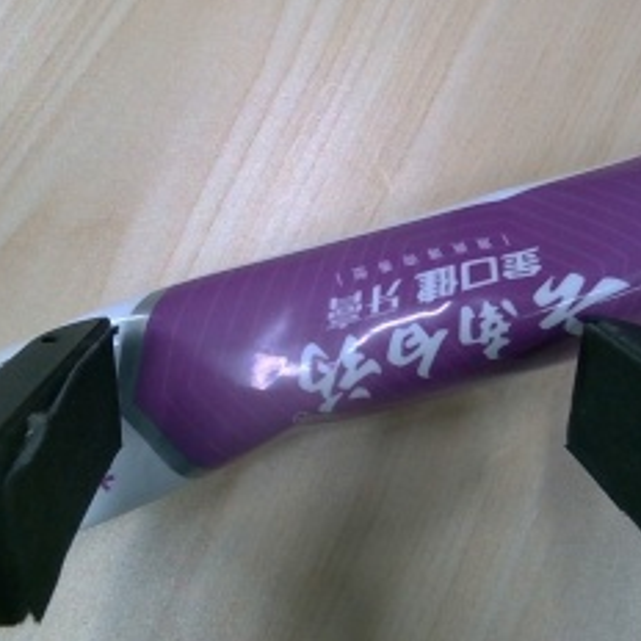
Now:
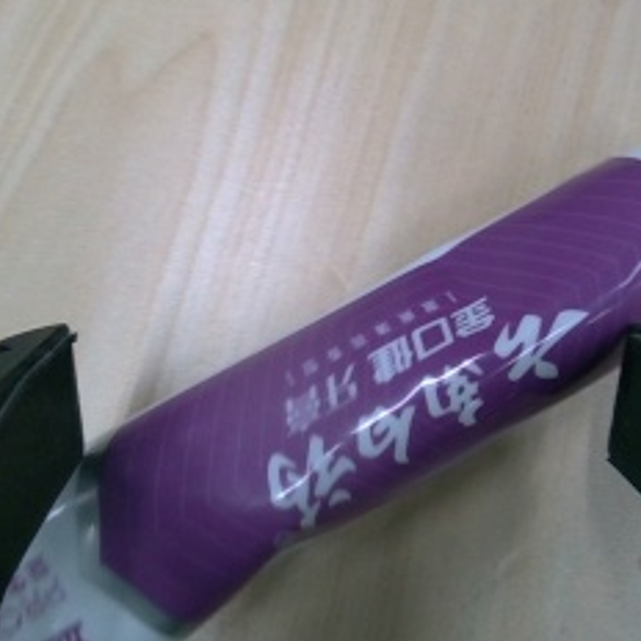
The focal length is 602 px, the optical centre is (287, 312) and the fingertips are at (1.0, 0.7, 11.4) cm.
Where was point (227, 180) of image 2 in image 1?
[294, 75]
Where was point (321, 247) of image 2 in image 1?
[372, 149]
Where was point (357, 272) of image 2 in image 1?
[403, 177]
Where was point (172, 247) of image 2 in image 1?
[233, 128]
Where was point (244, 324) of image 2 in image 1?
[290, 209]
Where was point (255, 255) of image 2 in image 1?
[309, 148]
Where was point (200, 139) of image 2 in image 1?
[271, 34]
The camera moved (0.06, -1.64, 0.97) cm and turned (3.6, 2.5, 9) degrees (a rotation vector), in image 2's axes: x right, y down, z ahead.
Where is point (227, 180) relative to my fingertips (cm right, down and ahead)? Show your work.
Match in image 1: (294, 75)
Lens distortion: small
Corrected for the turn = (294, 75) rotated by (-3.6, -2.5, -9) degrees = (234, 121)
Parallax in y = 121 - 180 = -59 px
Pixels from centre = 121 - 312 = -191 px
Depth = (focal length * move down - pixels from centre * move ahead) / parallax = (602 * (-1.64) - (-191) * 0.97) / (-59) = (-987.28 - (-185.27)) / (-59) = -802.01 / (-59) = 13.6 cm
Right of the camera = (x - centre x) * depth / focal length = (227 - 287) * 13.6 / 602 = -1.4 cm
Down from the camera = (y - centre y) * depth / focal length = (180 - 312) * 13.6 / 602 = -3.0 cm
From the fingertips = (right, down, depth) - fingertips = (-1.4, -3.0, 13.6) - (1.0, 0.7, 11.4) = (-2.4, -3.7, 2.2) cm
If I closed now, would that point be between the fingertips? no
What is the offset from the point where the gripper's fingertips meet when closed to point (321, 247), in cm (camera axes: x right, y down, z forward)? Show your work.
Match in image 1: (372, 149)
Lens distortion: small
Corrected for the turn = (372, 149) rotated by (-3.6, -2.5, -9) degrees = (321, 180)
Parallax in y = 180 - 247 = -67 px
Pixels from centre = 180 - 312 = -132 px
Depth = (focal length * move down - pixels from centre * move ahead) / parallax = (602 * (-1.64) - (-132) * 0.97) / (-67) = (-987.28 - (-128.04)) / (-67) = -859.24 / (-67) = 12.8 cm
Right of the camera = (x - centre x) * depth / focal length = (321 - 287) * 12.8 / 602 = 0.7 cm
Down from the camera = (y - centre y) * depth / focal length = (247 - 312) * 12.8 / 602 = -1.4 cm
From the fingertips = (right, down, depth) - fingertips = (0.7, -1.4, 12.8) - (1.0, 0.7, 11.4) = (-0.3, -2.1, 1.4) cm
If I closed now, would that point be between the fingertips? no
